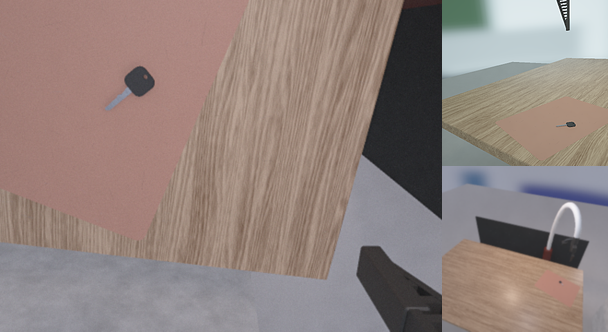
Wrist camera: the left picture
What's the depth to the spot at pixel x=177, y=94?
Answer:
34.7 centimetres
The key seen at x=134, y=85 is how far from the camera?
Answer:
34.1 centimetres
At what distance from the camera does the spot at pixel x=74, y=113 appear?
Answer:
35.2 centimetres
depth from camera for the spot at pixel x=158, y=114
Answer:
35.3 centimetres
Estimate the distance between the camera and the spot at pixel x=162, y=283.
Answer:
88.7 centimetres
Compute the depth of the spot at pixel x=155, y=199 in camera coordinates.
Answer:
38.2 centimetres
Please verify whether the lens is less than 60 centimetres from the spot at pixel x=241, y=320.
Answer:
No
